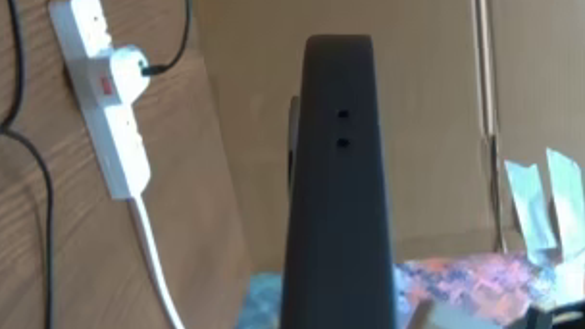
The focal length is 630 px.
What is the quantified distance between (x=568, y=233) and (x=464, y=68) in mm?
357

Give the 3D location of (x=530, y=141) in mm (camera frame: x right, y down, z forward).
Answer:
(394, -38, 1005)

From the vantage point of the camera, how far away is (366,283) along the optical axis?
7.7cm

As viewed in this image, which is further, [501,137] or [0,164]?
[501,137]

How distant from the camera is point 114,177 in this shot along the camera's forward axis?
65.0 cm

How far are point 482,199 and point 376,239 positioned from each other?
1.025m

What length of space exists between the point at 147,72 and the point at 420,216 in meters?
0.615

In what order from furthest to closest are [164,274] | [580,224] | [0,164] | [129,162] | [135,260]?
1. [580,224]
2. [164,274]
3. [135,260]
4. [129,162]
5. [0,164]

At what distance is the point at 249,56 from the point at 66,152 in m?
0.470

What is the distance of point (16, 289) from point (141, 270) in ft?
0.698

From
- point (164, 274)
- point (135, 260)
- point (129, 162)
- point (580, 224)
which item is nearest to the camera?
point (129, 162)

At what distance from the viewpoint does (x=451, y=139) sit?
1.020 metres

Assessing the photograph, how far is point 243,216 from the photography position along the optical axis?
111.5 cm

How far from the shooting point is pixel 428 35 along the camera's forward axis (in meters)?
0.961

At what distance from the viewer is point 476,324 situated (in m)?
0.233

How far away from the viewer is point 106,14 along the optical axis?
27.39 inches

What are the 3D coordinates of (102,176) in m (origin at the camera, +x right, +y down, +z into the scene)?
(-0.189, 0.011, 0.647)

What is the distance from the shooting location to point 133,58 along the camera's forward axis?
2.004 feet

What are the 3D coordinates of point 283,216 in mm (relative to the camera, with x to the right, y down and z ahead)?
(-13, 90, 1102)

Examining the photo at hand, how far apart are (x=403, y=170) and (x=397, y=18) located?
0.841 feet

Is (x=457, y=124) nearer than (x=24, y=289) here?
No

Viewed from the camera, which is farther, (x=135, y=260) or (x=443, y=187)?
(x=443, y=187)

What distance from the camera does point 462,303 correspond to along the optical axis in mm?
1142
